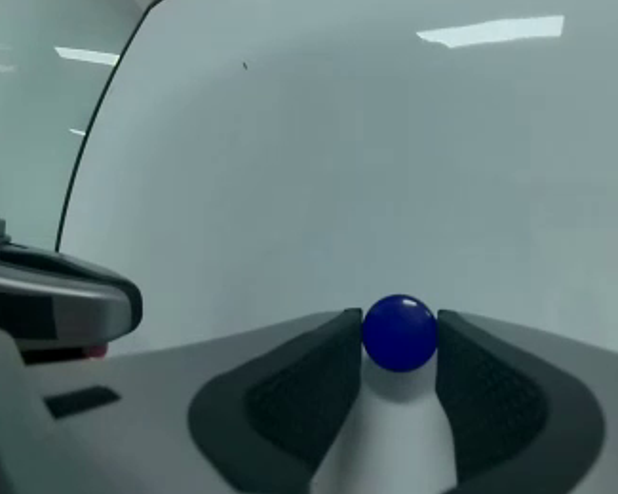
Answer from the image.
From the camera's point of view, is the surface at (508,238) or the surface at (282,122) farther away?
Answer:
the surface at (282,122)
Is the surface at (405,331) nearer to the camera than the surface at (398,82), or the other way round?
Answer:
The closer one is the surface at (405,331).
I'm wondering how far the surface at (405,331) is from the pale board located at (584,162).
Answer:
Estimated: 11.4 centimetres.
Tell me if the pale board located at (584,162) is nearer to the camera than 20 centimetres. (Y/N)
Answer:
Y
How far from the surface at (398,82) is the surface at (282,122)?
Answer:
About 8.7 centimetres apart.
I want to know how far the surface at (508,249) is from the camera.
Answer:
10.9 centimetres or so.
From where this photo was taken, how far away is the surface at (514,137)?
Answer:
The depth is 10.9 centimetres.
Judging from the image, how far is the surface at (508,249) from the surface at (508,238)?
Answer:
It comes to 0.5 centimetres.
